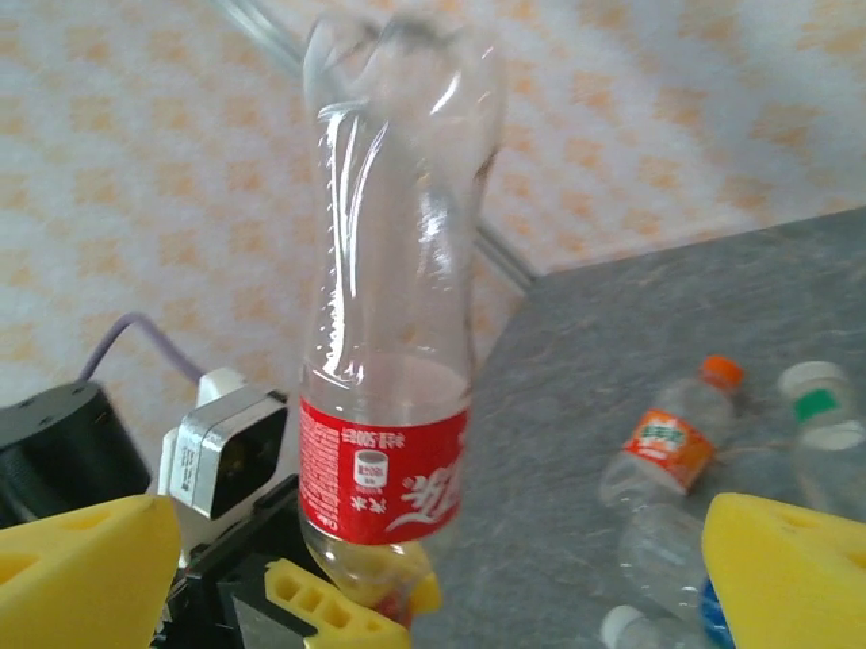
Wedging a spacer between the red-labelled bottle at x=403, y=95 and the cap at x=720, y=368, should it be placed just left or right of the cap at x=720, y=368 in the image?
Left
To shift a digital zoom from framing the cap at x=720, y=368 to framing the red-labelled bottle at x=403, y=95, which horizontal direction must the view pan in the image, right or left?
Left
